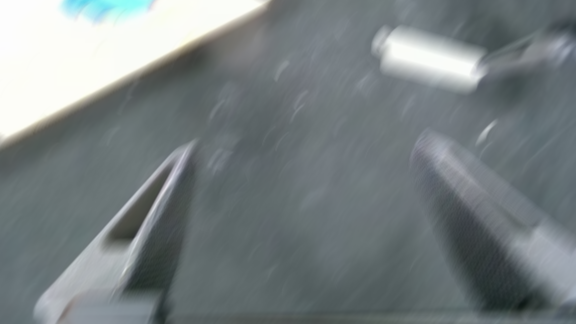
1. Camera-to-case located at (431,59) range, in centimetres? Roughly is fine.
35 cm
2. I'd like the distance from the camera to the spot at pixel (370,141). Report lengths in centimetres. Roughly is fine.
31 cm
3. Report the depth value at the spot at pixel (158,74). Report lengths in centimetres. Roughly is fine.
28 cm
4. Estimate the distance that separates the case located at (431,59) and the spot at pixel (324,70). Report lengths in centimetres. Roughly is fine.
14 cm
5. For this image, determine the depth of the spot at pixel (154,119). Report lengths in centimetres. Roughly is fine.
27 cm
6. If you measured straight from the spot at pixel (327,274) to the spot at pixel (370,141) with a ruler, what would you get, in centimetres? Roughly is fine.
14 cm
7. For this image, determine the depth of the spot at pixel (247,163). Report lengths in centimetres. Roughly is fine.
28 cm
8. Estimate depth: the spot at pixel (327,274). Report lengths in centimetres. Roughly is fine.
28 cm
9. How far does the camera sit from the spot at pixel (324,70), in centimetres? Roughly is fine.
32 cm
